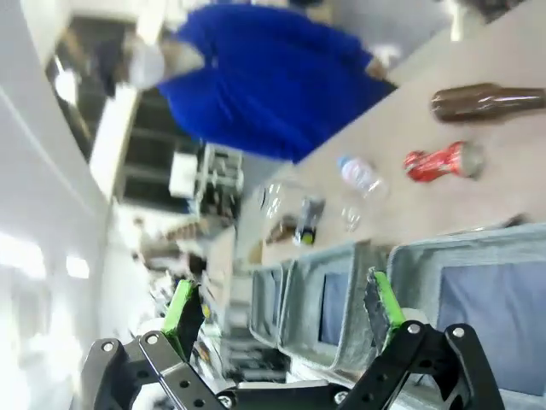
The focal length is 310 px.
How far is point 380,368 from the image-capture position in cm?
8.7

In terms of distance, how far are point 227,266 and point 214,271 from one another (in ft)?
1.049

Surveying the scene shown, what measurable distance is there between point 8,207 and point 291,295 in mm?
2664

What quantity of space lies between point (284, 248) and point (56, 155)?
10.992 ft

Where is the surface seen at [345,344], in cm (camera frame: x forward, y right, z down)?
(44.9, 11.3, 20.8)

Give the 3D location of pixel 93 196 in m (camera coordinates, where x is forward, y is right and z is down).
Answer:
(4.512, -2.945, -0.250)

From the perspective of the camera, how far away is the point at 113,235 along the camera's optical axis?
5365 millimetres

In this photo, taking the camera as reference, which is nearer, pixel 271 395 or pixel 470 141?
pixel 271 395

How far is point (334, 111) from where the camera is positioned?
0.927 meters

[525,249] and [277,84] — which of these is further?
[277,84]

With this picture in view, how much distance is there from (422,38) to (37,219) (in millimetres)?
3709

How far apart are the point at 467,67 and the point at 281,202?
1.400 feet

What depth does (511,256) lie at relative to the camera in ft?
0.988

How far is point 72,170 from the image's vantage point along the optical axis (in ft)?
11.630

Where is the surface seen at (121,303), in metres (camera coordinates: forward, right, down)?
(4.922, -2.699, 1.636)

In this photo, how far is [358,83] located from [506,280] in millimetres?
781

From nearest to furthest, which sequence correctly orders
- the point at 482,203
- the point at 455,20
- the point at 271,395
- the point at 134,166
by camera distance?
the point at 271,395 < the point at 482,203 < the point at 455,20 < the point at 134,166

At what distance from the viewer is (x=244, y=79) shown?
0.843 metres

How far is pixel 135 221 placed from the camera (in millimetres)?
5673

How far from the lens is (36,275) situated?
2511mm

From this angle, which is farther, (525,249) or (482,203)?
(482,203)

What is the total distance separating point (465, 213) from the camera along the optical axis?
39.5cm

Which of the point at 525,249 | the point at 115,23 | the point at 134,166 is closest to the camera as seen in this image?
the point at 525,249
